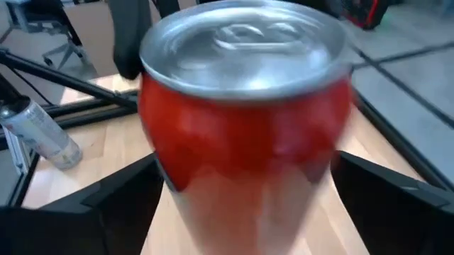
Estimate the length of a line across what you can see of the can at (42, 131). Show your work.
Actual span ≈ 5.9 cm
Opposite edges: (30, 147), (52, 119)
Apparent span = √((52 − 30)² + (147 − 119)²) = 36 px
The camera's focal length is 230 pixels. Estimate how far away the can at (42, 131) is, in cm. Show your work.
Depth = focal length × actual span ÷ apparent span = 230 × 5.9 ÷ 36 = 37.7 cm
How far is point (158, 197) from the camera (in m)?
0.100
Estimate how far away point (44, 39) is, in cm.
249.2
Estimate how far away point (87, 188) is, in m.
0.072
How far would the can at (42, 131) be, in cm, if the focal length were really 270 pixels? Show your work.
Depth = focal length × actual span ÷ apparent span = 270 × 5.9 ÷ 36 = 44.2 cm
